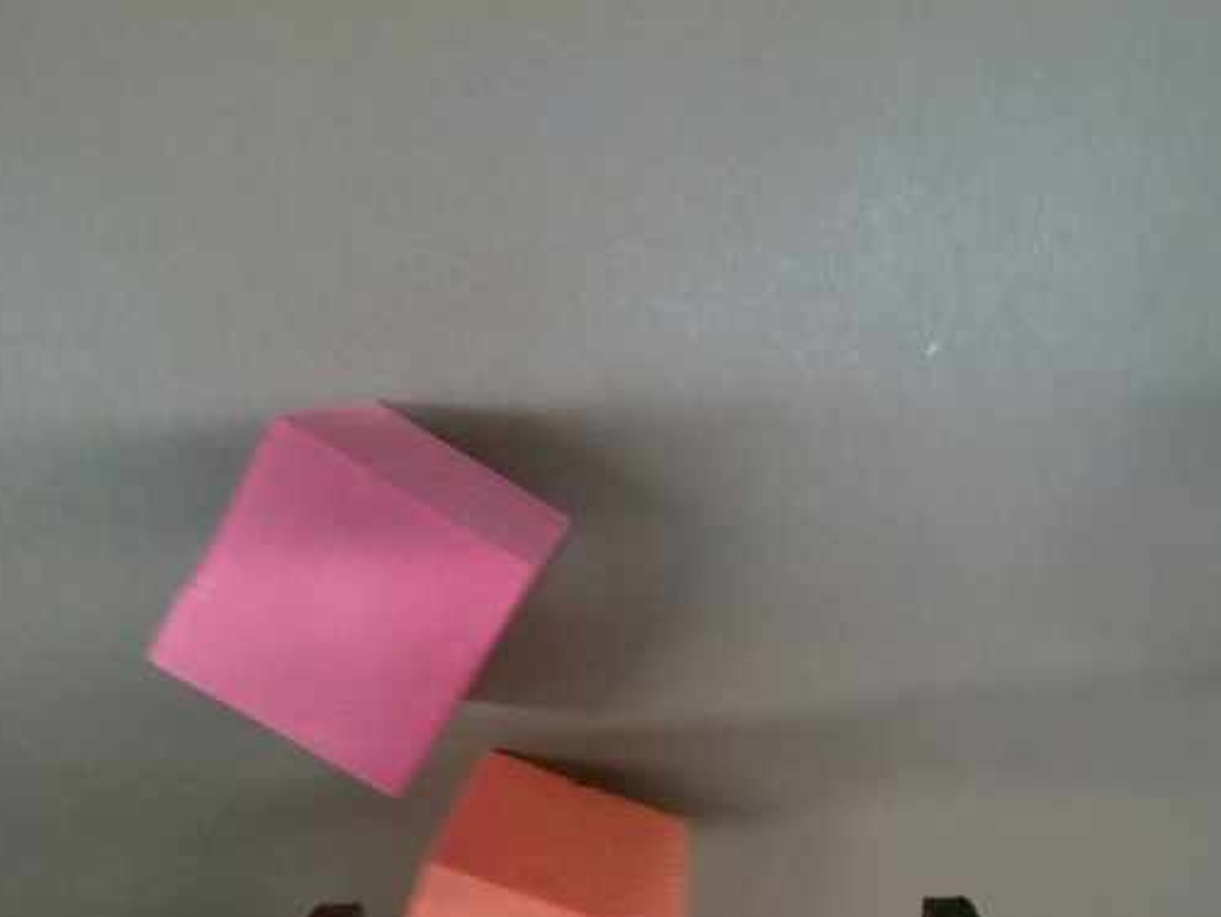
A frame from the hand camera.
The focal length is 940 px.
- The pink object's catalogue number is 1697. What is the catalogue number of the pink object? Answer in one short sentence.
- Its catalogue number is 1697.
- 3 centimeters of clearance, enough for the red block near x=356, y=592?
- No
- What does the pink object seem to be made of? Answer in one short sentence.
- It seems to be made of painted wood or a smooth foam.
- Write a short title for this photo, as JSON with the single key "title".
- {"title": "Pink and Orange Blocks on a Grey Surface"}
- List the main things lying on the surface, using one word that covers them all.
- Blocks
